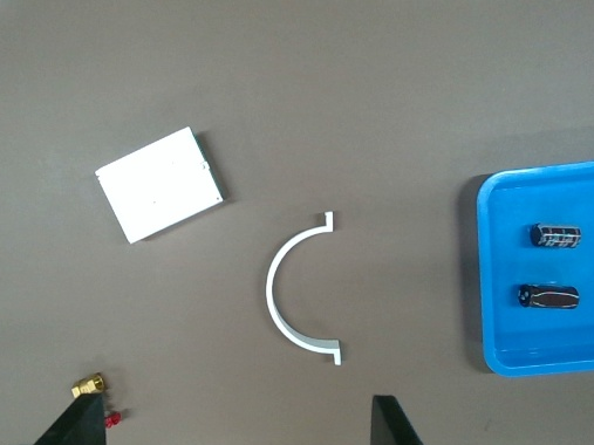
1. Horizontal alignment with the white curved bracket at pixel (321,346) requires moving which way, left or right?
right
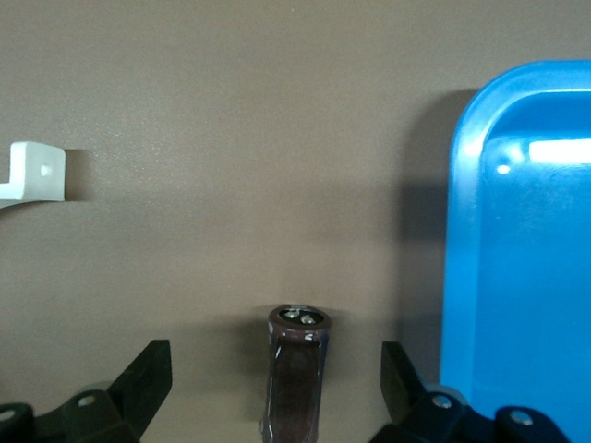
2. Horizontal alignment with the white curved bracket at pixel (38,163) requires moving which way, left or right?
left
